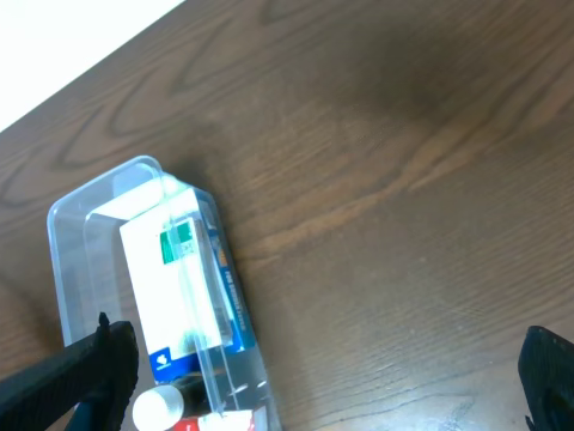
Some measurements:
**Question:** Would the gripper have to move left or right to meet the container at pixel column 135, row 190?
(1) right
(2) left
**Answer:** (2)

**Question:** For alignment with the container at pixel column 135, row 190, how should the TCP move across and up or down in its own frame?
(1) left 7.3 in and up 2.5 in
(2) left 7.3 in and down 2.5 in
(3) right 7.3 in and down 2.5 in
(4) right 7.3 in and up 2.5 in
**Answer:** (2)

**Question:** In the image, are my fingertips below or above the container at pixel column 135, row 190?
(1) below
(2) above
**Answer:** (1)

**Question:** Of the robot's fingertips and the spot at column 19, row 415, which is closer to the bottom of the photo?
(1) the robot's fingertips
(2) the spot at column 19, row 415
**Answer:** (2)

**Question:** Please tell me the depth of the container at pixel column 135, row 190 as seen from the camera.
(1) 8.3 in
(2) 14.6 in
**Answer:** (2)

